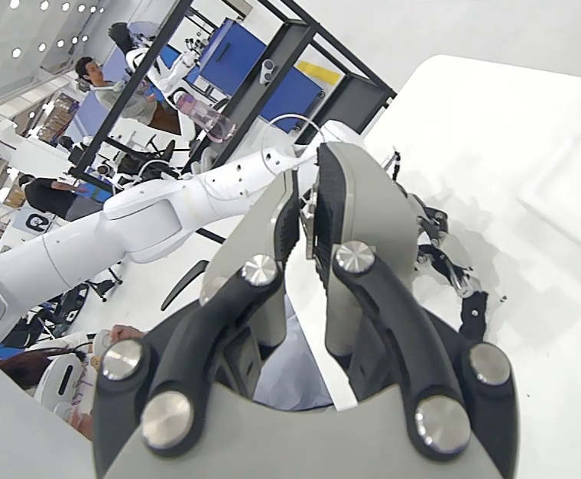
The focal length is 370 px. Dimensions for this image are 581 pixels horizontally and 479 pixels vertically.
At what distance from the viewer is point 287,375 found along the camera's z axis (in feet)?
2.854

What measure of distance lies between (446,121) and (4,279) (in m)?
0.735

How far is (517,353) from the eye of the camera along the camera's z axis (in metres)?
0.416

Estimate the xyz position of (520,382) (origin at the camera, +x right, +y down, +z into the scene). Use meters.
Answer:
(0.251, 0.158, 0.404)

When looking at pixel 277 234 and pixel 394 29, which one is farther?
pixel 394 29

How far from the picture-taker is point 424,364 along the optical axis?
6.9 cm

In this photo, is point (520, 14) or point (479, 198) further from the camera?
point (520, 14)

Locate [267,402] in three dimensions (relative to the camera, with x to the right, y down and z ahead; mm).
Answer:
(-50, 354, 880)

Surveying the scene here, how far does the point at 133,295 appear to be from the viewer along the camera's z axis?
4.006 meters

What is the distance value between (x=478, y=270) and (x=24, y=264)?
0.636m

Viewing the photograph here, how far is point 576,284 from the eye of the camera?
38.6 cm

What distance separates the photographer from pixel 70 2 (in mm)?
5516

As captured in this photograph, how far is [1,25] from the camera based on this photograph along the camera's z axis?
5.090 meters

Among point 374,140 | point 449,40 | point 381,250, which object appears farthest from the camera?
point 449,40

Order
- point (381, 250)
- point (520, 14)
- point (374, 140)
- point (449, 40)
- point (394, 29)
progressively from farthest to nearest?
point (394, 29)
point (449, 40)
point (520, 14)
point (374, 140)
point (381, 250)

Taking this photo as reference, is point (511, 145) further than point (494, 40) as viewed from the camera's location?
No

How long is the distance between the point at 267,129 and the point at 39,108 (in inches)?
205.97

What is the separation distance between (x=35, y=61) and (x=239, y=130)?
6.731 m

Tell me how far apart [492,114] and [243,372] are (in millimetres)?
610

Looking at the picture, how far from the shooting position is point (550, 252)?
0.419 metres

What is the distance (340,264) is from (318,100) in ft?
8.213

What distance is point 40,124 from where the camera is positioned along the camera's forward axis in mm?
5915

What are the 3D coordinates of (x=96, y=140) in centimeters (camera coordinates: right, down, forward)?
(-55.8, -28.1, 104.3)
